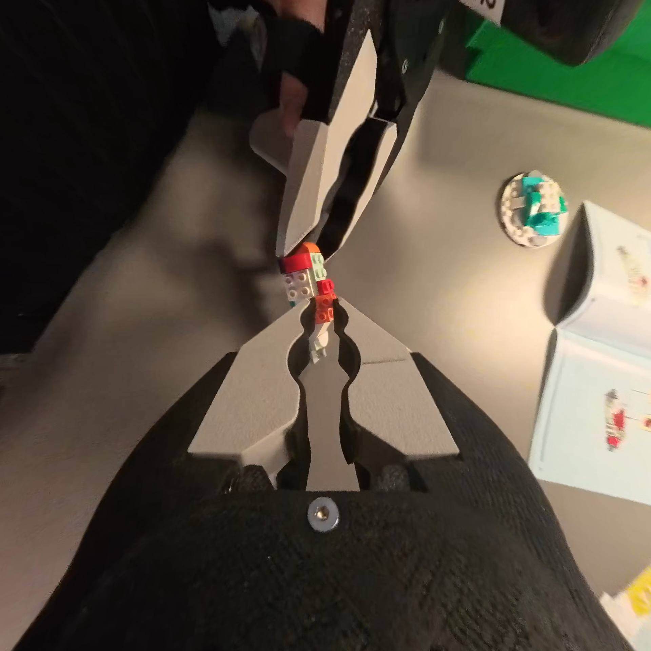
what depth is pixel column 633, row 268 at 22.9 centimetres.
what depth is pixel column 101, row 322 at 16.8 centimetres.
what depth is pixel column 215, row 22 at 18.7 centimetres.
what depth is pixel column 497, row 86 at 22.8 centimetres.
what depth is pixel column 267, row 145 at 14.7 centimetres.
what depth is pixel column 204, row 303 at 18.1 centimetres.
